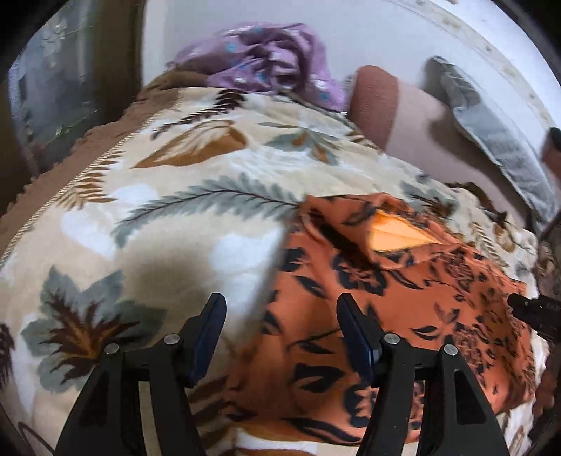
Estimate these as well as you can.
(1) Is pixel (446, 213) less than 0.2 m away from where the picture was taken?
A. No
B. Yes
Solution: A. No
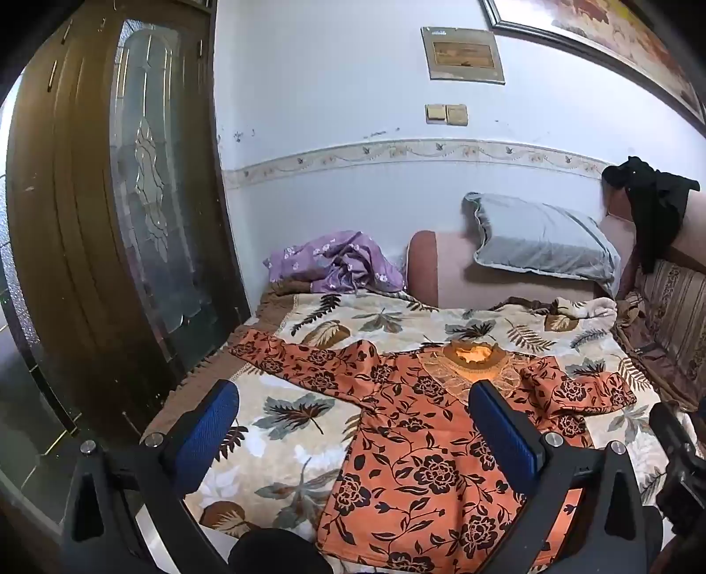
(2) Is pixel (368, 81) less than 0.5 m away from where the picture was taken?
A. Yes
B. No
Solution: B. No
